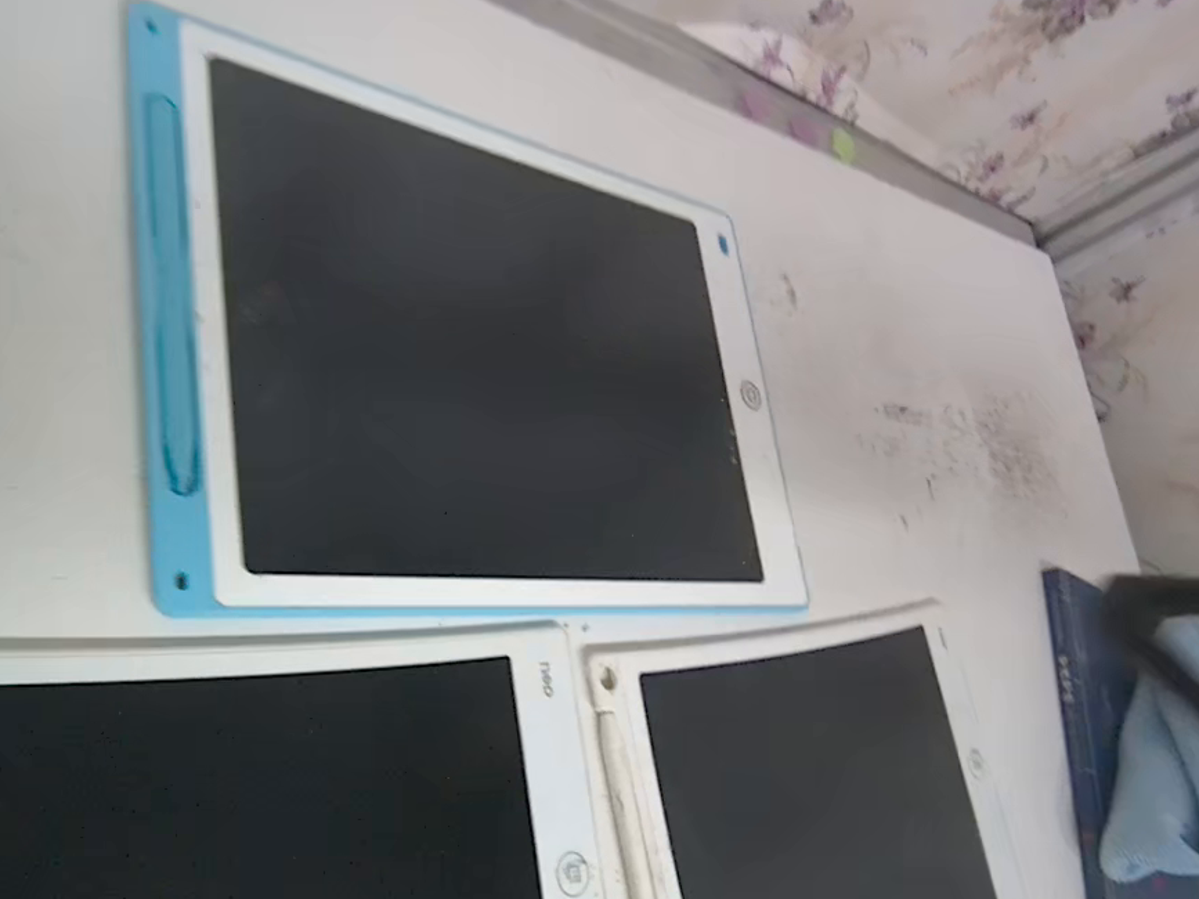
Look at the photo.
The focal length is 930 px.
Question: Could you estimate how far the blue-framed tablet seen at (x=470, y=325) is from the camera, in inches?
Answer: It's roughly 14 in from the lens.

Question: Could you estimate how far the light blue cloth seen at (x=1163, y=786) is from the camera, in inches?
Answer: It's roughly 20 in from the lens.

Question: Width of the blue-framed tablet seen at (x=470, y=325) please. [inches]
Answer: About 7 in.

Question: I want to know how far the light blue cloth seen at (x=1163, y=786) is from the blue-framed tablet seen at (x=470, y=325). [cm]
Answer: ~45 cm

